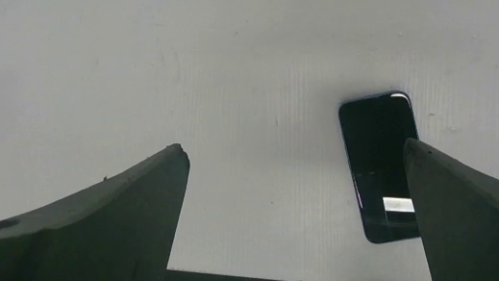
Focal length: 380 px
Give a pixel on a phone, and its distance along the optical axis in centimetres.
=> (380, 163), 38.6 centimetres
